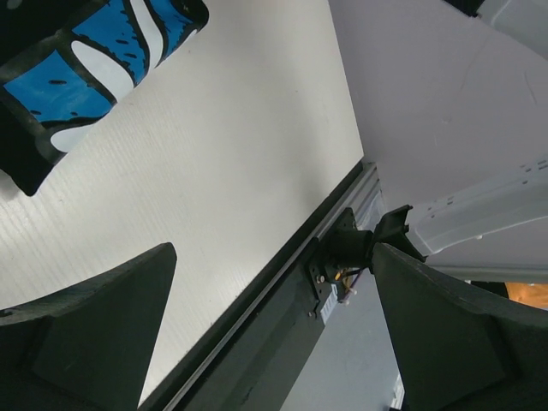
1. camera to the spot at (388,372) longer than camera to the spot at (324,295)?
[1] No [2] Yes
[2]
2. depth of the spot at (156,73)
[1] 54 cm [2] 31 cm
[2]
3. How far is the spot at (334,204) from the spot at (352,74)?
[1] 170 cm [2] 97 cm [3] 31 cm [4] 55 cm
[3]
